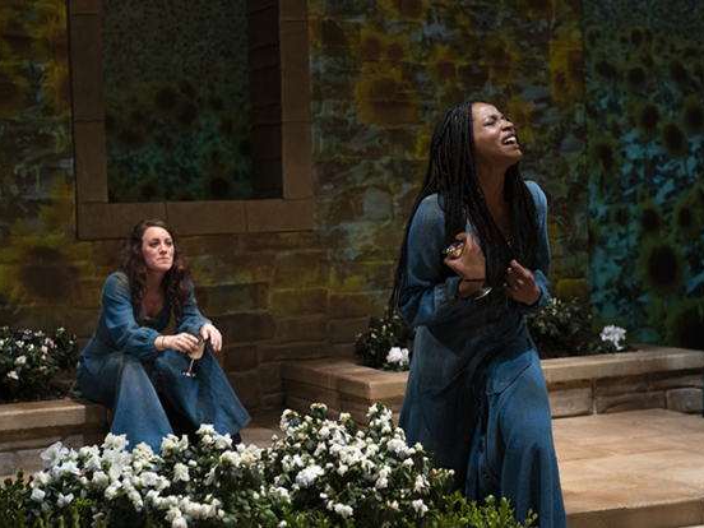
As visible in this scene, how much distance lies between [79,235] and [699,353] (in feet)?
14.6

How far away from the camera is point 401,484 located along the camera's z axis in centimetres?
590

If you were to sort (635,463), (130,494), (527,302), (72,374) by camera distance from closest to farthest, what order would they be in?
(130,494), (527,302), (635,463), (72,374)

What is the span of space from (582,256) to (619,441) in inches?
187

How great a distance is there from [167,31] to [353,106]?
61.7 inches

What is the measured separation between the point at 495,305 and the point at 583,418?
22.6 feet

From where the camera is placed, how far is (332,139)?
584 inches

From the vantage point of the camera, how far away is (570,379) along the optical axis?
13.3 m

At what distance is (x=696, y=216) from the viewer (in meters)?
17.0

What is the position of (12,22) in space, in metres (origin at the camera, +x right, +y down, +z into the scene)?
(-2.26, -1.61, 13.17)

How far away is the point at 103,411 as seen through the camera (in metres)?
11.6

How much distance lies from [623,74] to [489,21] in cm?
154

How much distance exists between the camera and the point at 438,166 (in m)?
6.69

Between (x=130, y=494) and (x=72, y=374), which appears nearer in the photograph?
(x=130, y=494)

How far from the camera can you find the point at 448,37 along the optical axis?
15.5m

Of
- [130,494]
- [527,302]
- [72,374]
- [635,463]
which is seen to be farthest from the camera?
[72,374]

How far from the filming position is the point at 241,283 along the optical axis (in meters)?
14.4

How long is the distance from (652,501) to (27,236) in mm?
5826

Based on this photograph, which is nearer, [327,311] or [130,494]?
[130,494]

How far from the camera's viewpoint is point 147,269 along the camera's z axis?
35.5 feet

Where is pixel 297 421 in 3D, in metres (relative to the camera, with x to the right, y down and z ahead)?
(-0.18, 0.52, 6.57)

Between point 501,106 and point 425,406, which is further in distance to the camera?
point 501,106

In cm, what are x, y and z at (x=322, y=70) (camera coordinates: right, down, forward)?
(-22, -144, 1474)
